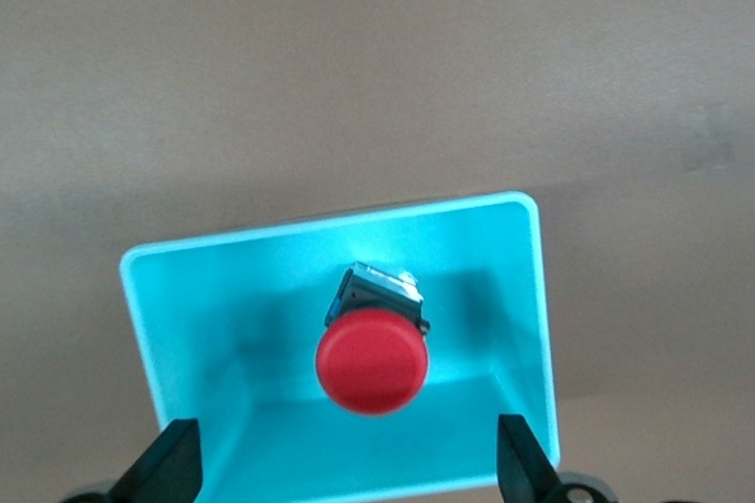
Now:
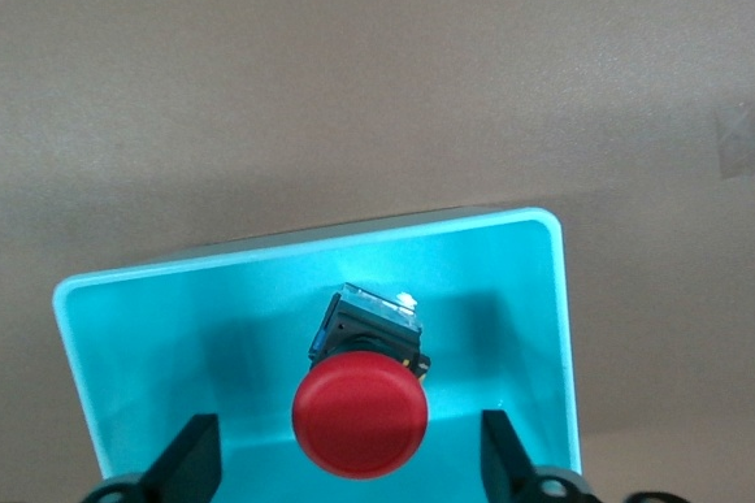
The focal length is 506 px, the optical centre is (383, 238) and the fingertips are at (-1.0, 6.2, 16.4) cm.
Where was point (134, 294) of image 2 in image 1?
[179, 266]
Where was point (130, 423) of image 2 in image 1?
[178, 374]
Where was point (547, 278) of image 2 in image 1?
[527, 256]
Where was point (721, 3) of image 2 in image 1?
[683, 20]
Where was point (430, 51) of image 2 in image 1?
[431, 60]
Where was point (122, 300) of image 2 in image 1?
[171, 271]
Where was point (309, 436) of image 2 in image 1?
[330, 379]
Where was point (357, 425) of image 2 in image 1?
[371, 368]
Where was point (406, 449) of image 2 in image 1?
[409, 391]
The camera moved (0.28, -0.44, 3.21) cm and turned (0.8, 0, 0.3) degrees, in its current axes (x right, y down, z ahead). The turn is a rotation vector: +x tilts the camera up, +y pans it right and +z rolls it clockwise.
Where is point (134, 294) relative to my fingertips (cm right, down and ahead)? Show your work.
In image 1: (179, 266)
Lens distortion: small
With the camera's turn undone = (179, 266) rotated by (-0.8, 0, -0.3) degrees = (179, 274)
Disparity in x = 179 - 134 = 45 px
Pixels from centre = 179 - 383 = -204 px
Depth = (focal length * move right - pixels from centre * move ahead) / disparity = (506 * 0.28 - (-204) * 3.21) / 45 = (141.68 - (-654.84)) / 45 = 796.52 / 45 = 17.7 cm
Right of the camera = (x - centre x) * depth / focal length = (134 - 383) * 17.7 / 506 = -8.7 cm
Down from the camera = (y - centre y) * depth / focal length = (294 - 238) * 17.7 / 506 = 2.0 cm
From the fingertips = (right, down, depth) - fingertips = (-8.7, 2.0, 17.7) - (-1.0, 6.2, 16.4) = (-7.7, -4.2, 1.3) cm
Is that point where the fingertips would close? no
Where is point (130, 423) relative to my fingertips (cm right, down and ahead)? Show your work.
In image 1: (178, 374)
Lens distortion: small
With the camera's turn undone = (178, 374) rotated by (-0.8, 0, -0.3) degrees = (178, 383)
Disparity in x = 178 - 130 = 48 px
Pixels from centre = 178 - 383 = -205 px
Depth = (focal length * move right - pixels from centre * move ahead) / disparity = (506 * 0.28 - (-205) * 3.21) / 48 = (141.68 - (-658.05)) / 48 = 799.73 / 48 = 16.7 cm
Right of the camera: about -8.5 cm
Down from the camera: about 6.2 cm
From the fingertips = (right, down, depth) - fingertips = (-8.5, 6.2, 16.7) - (-1.0, 6.2, 16.4) = (-7.5, 0.0, 0.3) cm
Is that point where the fingertips would close? no
